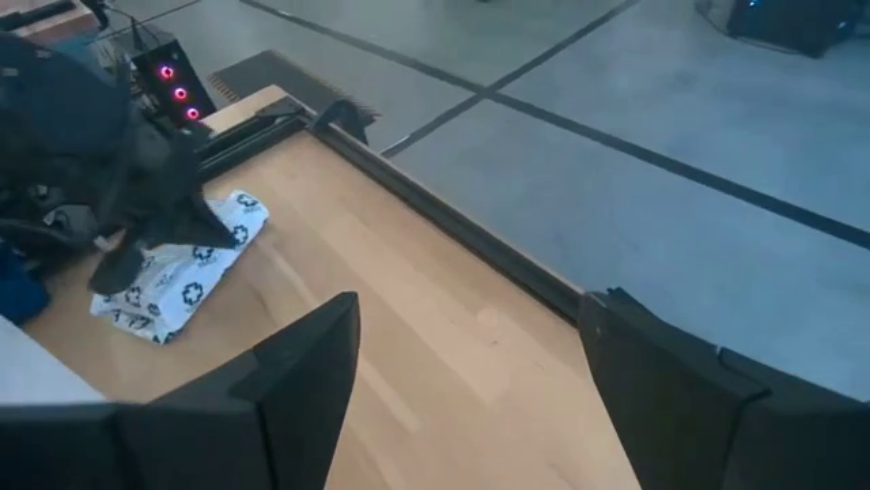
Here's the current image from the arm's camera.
In the pointing direction, the distance still to close between the jaws and the soft packet near (177,267) is 304mm.
I need to move sideways to line up with the soft packet near (177,267), and the move is 265mm to the left.
